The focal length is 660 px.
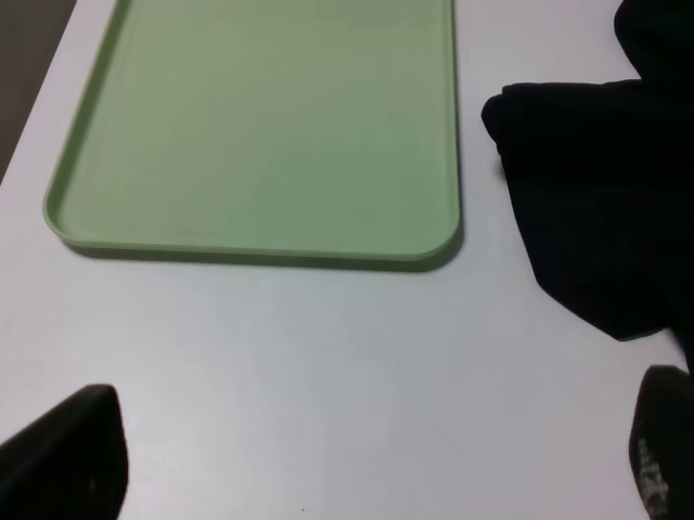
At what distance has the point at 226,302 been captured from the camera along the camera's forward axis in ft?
1.320

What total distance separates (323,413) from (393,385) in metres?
0.042

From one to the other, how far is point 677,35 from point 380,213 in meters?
0.262

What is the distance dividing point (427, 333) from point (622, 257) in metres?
0.130

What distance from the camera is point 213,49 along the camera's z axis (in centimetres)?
51.9

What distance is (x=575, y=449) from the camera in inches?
13.99

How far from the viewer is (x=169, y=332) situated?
0.392 metres

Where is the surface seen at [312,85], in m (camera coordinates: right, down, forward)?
(-0.025, -0.130, 0.499)

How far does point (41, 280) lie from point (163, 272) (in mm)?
74

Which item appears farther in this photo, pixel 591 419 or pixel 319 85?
pixel 319 85

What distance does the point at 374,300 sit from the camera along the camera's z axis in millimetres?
403

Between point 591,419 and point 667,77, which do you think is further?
point 667,77

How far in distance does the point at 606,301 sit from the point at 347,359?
6.27 inches

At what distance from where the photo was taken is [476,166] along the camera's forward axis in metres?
0.458

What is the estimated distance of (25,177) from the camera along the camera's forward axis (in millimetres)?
454

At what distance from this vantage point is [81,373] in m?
0.378

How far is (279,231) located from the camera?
42.8 cm

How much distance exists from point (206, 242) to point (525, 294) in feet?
0.665

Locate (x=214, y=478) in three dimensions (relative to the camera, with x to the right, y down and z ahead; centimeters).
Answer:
(-6.9, 11.6, 34.7)

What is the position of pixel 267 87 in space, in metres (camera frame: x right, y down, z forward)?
(-0.059, -0.128, 0.497)

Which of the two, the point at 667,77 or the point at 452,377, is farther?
the point at 667,77
